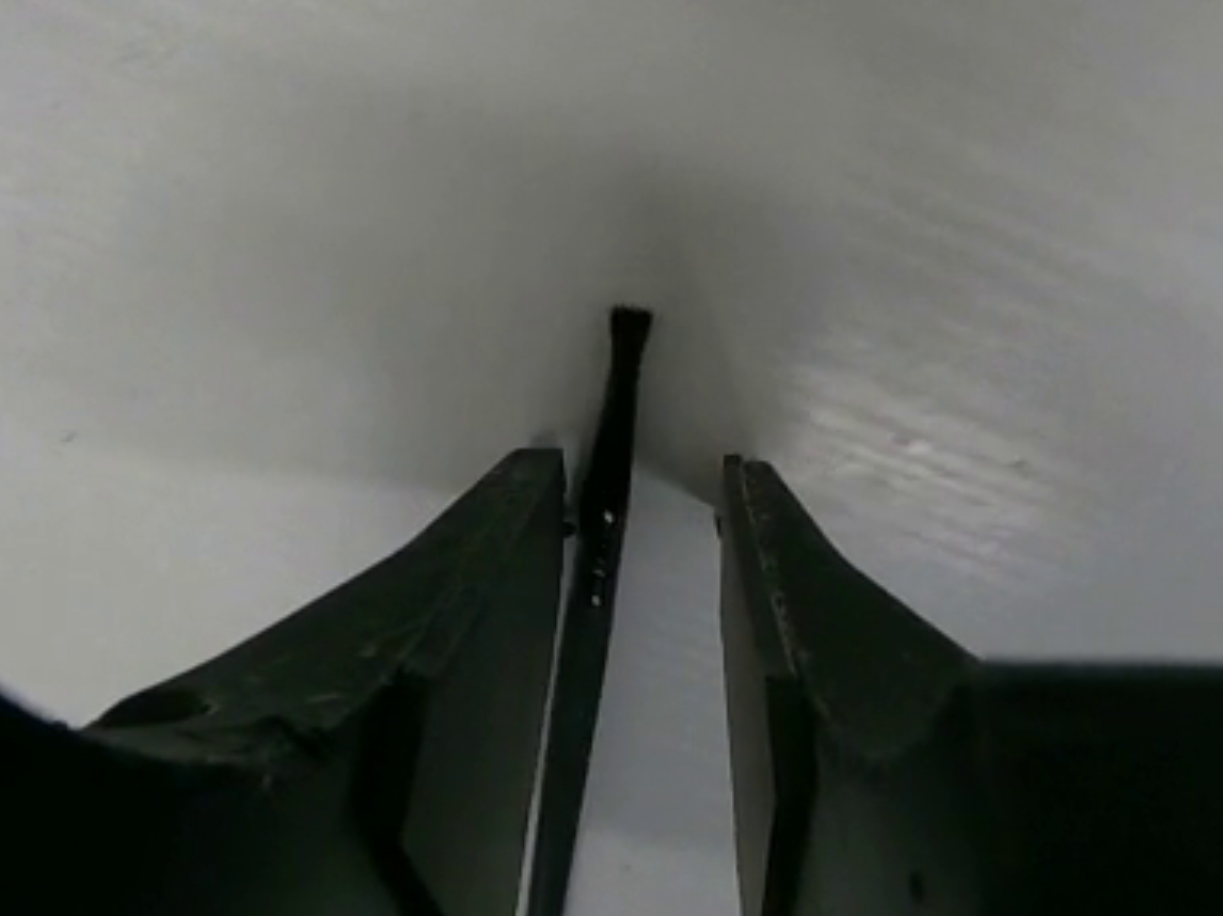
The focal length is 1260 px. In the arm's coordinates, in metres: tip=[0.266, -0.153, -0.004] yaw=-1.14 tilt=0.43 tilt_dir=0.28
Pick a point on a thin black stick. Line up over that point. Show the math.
Thin black stick: at (606, 478)
Where the gripper would land: (630, 479)
Gap right in the picture ≈ -0.003 m
Gap up in the picture ≈ 0.006 m
Picture right, in the arm's axes = (cos(yaw), sin(yaw)) = (cos(-1.14), sin(-1.14)) = (0.418, -0.909)
Picture up, in the arm's axes = (-sin(yaw), cos(yaw)) = (0.909, 0.418)
Move = gap right · picture right + gap up · picture up = -0.003 · (0.418, -0.909) + 0.006 · (0.909, 0.418) = (0.004, 0.005) m
Target = tip + move = (0.266, -0.153) + (0.004, 0.005) = (0.270, -0.148) m
Distance to move = √(0.004² + 0.005²) = 0.006 m
Already lined up (within 0.02 m)? 0.006 < 0.02, so yes
